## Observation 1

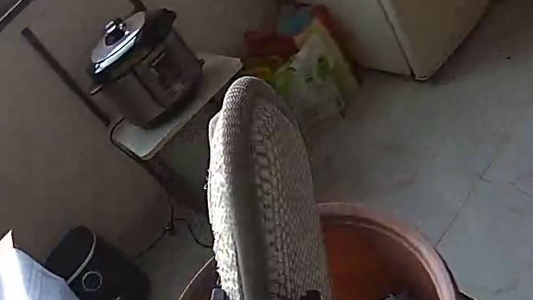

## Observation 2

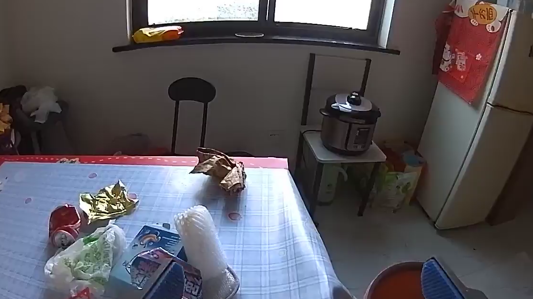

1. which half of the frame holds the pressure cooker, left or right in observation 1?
left
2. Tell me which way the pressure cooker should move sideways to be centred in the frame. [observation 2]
left
